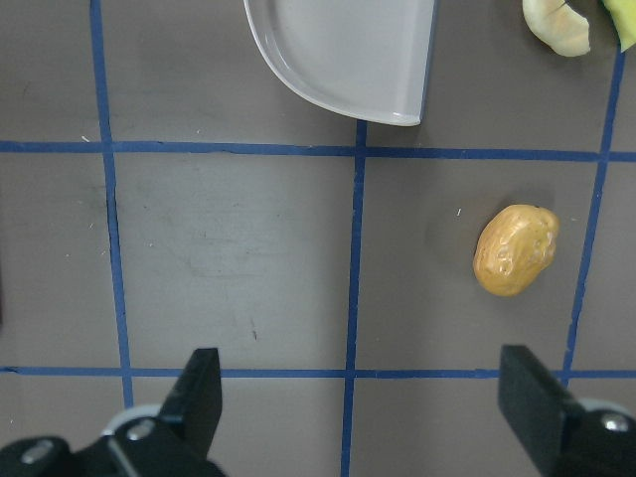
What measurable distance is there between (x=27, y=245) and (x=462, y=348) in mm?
456

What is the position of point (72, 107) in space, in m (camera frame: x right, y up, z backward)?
(-0.233, 0.119, -0.426)

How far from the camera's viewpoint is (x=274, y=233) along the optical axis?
0.461 meters

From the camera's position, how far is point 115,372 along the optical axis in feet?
1.616

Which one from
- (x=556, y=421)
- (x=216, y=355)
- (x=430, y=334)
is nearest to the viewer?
(x=556, y=421)

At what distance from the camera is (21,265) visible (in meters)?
0.461

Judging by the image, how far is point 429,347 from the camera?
0.497m

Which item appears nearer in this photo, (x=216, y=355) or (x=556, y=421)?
(x=556, y=421)

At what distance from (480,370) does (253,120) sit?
35.4 cm

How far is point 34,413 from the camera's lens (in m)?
0.502

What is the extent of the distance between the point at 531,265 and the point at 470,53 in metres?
0.201

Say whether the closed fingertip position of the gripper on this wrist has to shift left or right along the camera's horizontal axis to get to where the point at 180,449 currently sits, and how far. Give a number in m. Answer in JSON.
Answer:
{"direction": "left", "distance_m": 0.039}

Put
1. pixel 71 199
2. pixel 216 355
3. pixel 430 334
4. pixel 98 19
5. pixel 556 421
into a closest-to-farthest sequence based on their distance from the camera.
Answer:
1. pixel 556 421
2. pixel 216 355
3. pixel 98 19
4. pixel 71 199
5. pixel 430 334

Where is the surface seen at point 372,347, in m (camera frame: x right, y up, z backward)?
(0.049, -0.117, -0.495)

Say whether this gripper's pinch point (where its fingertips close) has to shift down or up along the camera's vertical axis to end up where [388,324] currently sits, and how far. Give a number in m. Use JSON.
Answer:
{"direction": "down", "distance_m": 0.053}

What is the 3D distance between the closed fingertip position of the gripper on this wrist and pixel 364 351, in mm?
348

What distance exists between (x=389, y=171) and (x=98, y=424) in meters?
0.415

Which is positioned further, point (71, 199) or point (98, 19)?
point (71, 199)

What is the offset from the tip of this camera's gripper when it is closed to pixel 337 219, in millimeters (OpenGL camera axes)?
(0, 57, -300)

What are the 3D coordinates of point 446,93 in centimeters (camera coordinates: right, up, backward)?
(11.2, 13.4, -43.3)

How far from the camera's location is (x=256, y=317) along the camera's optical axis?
1.583 feet

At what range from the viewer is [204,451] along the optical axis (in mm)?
80

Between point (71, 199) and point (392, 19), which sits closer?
point (392, 19)

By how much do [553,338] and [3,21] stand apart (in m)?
0.614

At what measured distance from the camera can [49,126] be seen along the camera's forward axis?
429mm

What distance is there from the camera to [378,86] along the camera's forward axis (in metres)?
0.425

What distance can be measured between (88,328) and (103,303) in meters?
0.033
